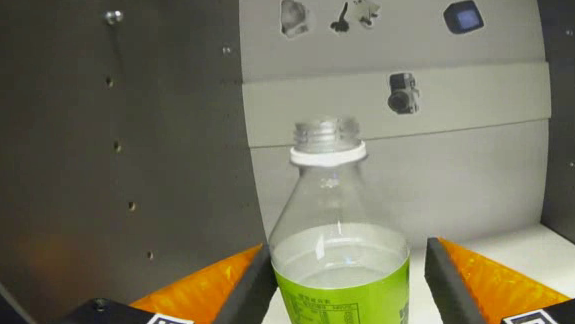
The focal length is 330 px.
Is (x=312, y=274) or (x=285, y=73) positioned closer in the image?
(x=312, y=274)

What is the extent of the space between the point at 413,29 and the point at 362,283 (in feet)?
0.979

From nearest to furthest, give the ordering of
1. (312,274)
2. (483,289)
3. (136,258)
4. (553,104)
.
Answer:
1. (483,289)
2. (312,274)
3. (136,258)
4. (553,104)

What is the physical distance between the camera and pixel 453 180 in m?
0.327

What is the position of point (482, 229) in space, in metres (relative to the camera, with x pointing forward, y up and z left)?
(0.343, -0.109, -0.236)

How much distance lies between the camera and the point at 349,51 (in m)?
0.312

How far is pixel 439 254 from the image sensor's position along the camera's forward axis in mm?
133

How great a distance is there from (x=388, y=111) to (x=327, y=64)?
0.086 metres

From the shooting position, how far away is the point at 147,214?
0.184 m

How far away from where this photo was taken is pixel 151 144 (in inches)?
7.54

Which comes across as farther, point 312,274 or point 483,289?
point 312,274

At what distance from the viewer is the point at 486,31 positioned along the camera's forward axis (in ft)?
0.920

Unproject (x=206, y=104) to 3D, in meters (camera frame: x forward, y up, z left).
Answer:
(0.260, 0.052, 0.069)

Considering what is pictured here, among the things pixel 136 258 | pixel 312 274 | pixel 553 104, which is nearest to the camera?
pixel 312 274

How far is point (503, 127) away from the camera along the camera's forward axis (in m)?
0.301

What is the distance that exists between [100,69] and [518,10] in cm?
42.1

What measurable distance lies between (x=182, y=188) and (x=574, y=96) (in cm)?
38.5

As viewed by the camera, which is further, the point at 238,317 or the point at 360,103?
the point at 360,103

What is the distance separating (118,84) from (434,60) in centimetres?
29.9

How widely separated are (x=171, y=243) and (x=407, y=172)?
0.248 meters

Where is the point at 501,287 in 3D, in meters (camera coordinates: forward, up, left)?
(0.093, -0.060, -0.075)

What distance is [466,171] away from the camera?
1.057 feet

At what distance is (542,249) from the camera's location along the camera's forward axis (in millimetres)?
276
